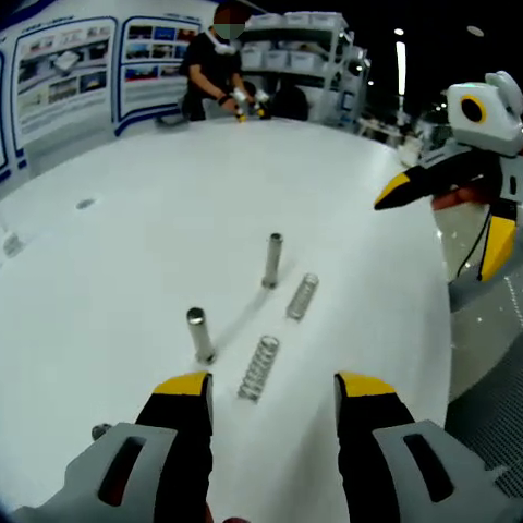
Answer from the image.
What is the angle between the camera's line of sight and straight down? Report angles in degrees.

49

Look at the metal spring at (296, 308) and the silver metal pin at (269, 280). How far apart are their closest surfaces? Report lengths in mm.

20

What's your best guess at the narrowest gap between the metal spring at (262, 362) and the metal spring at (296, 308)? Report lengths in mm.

27

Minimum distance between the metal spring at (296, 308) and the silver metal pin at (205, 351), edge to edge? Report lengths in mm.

74

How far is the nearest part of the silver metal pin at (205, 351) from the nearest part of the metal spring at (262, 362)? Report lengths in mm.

26

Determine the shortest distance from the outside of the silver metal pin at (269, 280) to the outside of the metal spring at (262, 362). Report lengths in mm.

56

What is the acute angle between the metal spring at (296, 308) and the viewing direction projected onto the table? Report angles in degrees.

24

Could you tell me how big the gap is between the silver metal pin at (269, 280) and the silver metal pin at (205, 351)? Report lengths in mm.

86

